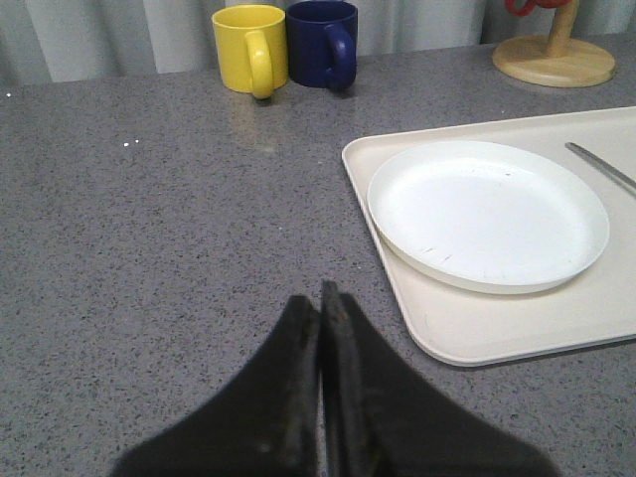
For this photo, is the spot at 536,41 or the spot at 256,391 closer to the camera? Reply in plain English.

The spot at 256,391, by the look of it.

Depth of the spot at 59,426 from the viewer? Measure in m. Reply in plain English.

Depth: 0.280 metres.

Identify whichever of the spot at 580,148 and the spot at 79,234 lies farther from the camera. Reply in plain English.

The spot at 580,148, by depth.

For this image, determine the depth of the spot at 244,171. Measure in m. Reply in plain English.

It's 0.475 metres away.

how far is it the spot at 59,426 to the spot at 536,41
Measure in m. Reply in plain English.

approx 0.713 metres

